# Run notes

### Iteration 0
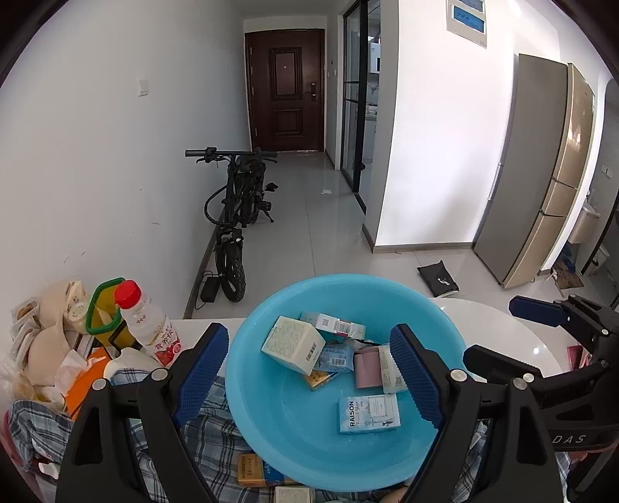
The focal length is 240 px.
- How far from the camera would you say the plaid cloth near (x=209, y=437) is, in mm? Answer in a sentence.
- Along the camera's viewing axis, the plaid cloth near (x=209, y=437) is 241 mm out.
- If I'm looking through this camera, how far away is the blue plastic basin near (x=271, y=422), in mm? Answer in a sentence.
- Looking through the camera, the blue plastic basin near (x=271, y=422) is about 242 mm away.
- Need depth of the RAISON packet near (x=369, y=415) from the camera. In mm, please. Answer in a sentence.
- Looking through the camera, the RAISON packet near (x=369, y=415) is about 274 mm away.

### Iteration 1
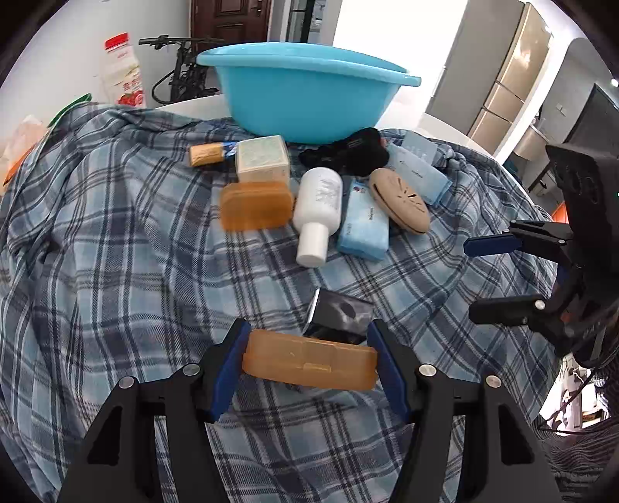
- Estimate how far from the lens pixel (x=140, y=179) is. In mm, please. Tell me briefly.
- The z-distance from the camera to pixel (x=140, y=179) is 153 mm.
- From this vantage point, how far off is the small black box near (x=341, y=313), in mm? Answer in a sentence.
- The camera's distance to the small black box near (x=341, y=313) comes out to 147 mm.

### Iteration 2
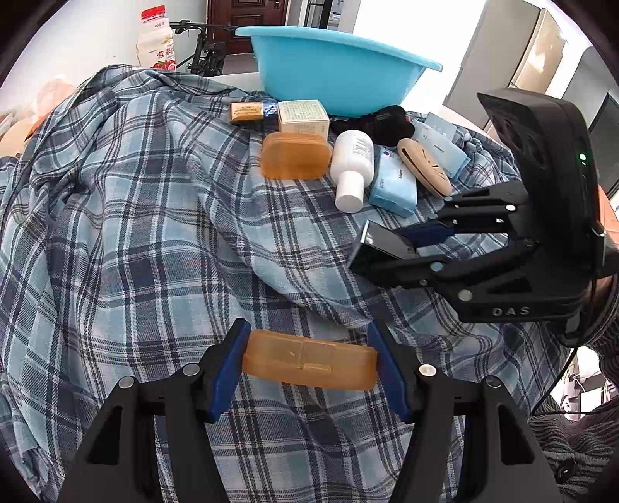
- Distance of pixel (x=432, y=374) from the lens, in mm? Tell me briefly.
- From the lens, pixel (x=432, y=374) is about 70 mm away.
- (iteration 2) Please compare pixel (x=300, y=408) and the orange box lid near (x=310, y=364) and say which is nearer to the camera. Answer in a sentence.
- Of the orange box lid near (x=310, y=364) and pixel (x=300, y=408), the one nearer the lens is the orange box lid near (x=310, y=364).
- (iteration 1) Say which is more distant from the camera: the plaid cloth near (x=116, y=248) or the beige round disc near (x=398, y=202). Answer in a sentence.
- Of the plaid cloth near (x=116, y=248) and the beige round disc near (x=398, y=202), the one with the larger depth is the beige round disc.
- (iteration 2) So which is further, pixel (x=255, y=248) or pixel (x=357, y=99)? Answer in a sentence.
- Of pixel (x=255, y=248) and pixel (x=357, y=99), the one farther from the camera is pixel (x=357, y=99).
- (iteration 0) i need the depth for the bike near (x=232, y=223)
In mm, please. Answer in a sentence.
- The bike near (x=232, y=223) lies at roughly 1236 mm from the camera.
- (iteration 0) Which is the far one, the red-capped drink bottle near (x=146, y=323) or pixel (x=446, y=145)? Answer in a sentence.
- Comparing pixel (x=446, y=145) and the red-capped drink bottle near (x=146, y=323), the more distant object is pixel (x=446, y=145).
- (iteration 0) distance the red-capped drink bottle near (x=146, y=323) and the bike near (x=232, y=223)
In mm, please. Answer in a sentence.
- The 3D distance between the red-capped drink bottle near (x=146, y=323) and the bike near (x=232, y=223) comes to 1038 mm.
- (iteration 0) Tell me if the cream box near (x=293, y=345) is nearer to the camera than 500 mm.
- Yes
